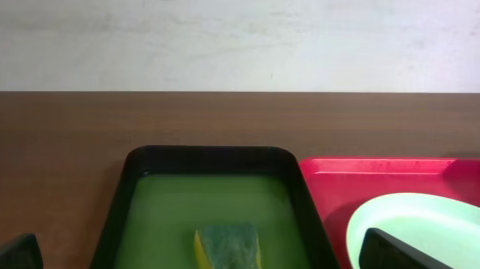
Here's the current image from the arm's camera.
Query: In gripper-forward terms, how far away is the red tray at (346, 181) from the tips?
Result: 25.1 centimeters.
Query: The plate at (459, 233): still ahead of the fingertips after they advance 9 centimeters in the direction they face? Reply YES or NO.
Result: YES.
Query: Lateral offset direction of the plate at (459, 233) relative to the TCP: left or right?
Result: Right.
Query: Work out how far left or right the red tray is from the claw.
Result: Right by 16.8 centimeters.
